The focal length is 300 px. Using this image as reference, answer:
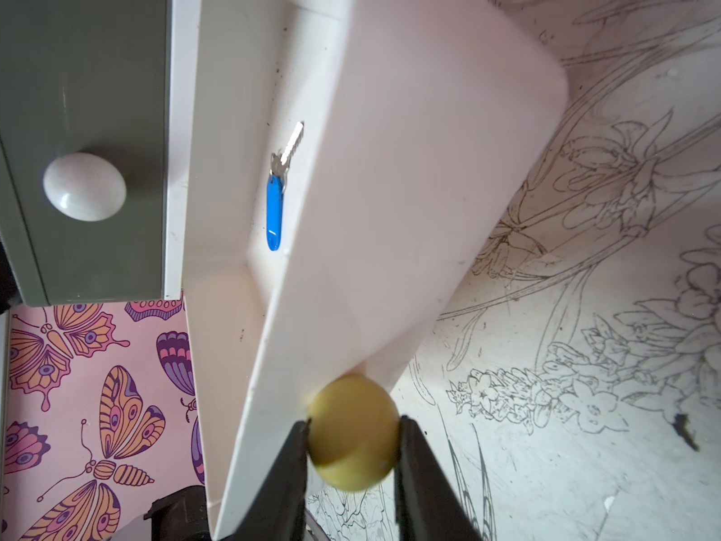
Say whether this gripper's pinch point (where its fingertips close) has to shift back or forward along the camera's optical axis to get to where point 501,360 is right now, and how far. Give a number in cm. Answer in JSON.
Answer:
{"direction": "forward", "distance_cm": 6.6}

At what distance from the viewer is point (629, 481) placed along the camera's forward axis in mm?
120

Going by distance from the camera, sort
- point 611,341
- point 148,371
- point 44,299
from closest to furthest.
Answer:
1. point 611,341
2. point 44,299
3. point 148,371

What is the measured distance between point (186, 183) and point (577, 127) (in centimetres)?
19.4

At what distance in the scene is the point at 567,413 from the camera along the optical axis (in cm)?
13.7

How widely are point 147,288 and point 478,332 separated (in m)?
0.215

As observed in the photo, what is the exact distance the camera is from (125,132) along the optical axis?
14.0cm

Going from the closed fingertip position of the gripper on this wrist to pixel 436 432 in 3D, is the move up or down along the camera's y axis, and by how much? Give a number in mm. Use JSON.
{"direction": "down", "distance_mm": 48}

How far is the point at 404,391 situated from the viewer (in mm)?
223

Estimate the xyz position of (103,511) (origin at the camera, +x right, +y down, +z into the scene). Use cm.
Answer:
(-50.0, 43.6, 58.5)

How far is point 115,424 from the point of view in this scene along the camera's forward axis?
0.607 m

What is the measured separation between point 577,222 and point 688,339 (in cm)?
5.2

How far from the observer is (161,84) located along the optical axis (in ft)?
0.438

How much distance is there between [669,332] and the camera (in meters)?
0.110

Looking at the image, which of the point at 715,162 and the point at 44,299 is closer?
the point at 715,162

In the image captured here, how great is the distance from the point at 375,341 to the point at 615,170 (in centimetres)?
11.6

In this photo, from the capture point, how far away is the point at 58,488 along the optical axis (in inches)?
21.82

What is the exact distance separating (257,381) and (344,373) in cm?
2.6

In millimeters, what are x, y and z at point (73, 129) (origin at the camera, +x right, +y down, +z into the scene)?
(-127, -58, 131)

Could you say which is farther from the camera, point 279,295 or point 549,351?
point 549,351

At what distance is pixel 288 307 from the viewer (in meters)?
0.071

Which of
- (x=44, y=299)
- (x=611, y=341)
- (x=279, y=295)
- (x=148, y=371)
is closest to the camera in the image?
(x=279, y=295)

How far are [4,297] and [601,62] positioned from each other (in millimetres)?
387

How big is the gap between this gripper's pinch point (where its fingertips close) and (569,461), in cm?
10.5

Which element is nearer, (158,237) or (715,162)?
(715,162)

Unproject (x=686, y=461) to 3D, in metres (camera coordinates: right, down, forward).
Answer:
(0.111, 0.061, 0.107)

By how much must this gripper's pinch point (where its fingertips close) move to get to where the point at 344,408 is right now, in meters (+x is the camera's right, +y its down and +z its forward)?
(-0.003, -0.012, -0.009)
